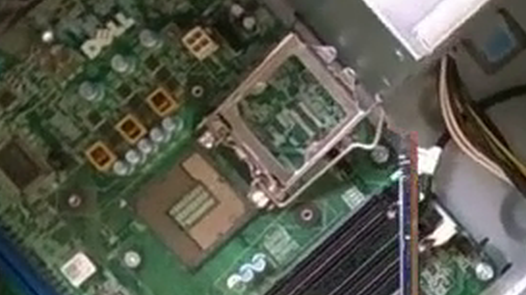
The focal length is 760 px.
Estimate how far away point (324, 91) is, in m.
0.35
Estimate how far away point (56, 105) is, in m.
0.34
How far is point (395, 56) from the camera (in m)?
0.23
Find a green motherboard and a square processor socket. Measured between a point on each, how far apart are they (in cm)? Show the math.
Green motherboard: pixel (58, 145), depth ~ 34.4 cm
Square processor socket: pixel (191, 207), depth ~ 34.6 cm
Offset across the image ~ 6.6 cm
Depth offset = 34.6 - 34.4 = 0.2 cm
Straight-line distance = sqrt(offset across the image**2 + depth offset**2) = sqrt(6.6**2 + 0.2**2) = 6.6 cm
